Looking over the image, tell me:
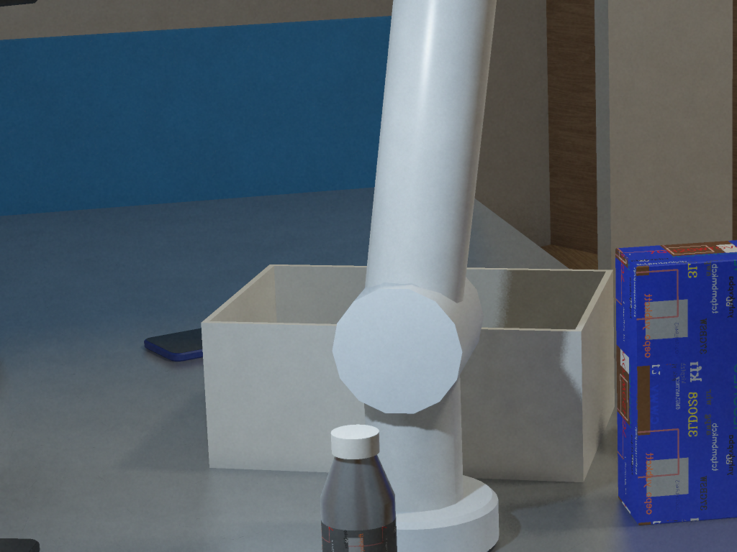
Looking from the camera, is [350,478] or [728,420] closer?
[350,478]

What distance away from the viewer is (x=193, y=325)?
7.105ft

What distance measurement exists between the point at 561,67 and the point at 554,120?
15.9 centimetres

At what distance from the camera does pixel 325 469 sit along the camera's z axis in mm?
1703

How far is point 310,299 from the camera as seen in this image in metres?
1.880

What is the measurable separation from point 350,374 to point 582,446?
25.7cm

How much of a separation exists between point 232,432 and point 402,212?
335 millimetres

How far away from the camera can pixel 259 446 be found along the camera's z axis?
171.2 centimetres

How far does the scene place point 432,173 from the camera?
1444 mm

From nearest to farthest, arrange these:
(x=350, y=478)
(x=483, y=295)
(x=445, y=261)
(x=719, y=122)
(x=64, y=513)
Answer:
(x=350, y=478)
(x=445, y=261)
(x=64, y=513)
(x=483, y=295)
(x=719, y=122)

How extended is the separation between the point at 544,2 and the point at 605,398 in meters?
4.396

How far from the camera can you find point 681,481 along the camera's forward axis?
1.556 meters

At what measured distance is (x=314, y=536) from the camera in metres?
1.564

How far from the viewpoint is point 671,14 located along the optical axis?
409.7 centimetres

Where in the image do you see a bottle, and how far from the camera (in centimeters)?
(358, 495), 133.1 centimeters

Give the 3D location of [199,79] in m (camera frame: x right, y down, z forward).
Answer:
(-0.216, -0.251, 2.754)

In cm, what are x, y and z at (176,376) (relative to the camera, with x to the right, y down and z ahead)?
(-17.6, 9.3, 198.7)

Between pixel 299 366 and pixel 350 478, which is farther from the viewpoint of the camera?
pixel 299 366
